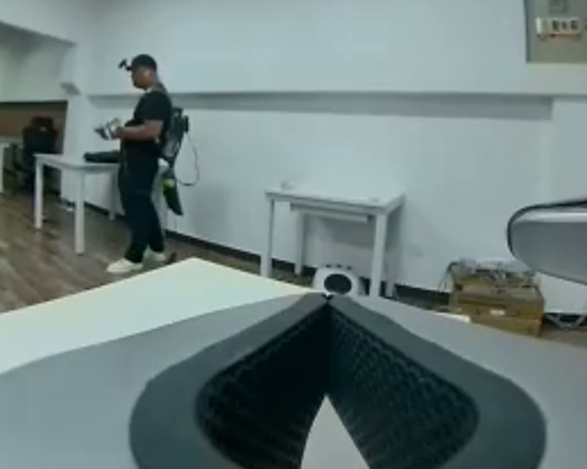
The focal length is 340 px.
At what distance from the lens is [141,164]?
2.383 meters

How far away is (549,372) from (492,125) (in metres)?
2.359

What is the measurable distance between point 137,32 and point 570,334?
4.579m

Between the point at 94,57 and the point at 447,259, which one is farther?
the point at 94,57

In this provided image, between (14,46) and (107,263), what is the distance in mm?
4257

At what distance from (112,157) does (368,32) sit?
7.963ft

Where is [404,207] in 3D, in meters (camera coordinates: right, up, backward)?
(0.775, 0.169, -2.352)

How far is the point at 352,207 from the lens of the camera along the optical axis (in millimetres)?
1938

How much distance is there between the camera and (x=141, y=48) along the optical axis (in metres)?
3.115

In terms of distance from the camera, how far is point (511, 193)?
6.532ft

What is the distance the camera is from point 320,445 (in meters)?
0.329

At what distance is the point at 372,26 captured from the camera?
2046 mm

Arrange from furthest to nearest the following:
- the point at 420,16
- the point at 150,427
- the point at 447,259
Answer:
the point at 447,259, the point at 420,16, the point at 150,427

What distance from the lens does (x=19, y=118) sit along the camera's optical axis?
4.307 m

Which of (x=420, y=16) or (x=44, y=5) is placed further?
(x=44, y=5)

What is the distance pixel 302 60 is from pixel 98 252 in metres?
2.307

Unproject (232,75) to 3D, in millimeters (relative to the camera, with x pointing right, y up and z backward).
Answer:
(-544, 1312, -2671)

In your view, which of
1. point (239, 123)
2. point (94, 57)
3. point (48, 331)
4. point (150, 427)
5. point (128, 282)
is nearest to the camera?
point (150, 427)

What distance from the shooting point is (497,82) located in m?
1.781

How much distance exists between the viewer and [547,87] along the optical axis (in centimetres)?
164.4

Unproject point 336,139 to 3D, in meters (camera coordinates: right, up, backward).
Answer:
(0.319, 0.697, -2.467)

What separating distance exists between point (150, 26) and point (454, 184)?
129.36 inches

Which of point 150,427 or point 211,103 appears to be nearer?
point 150,427
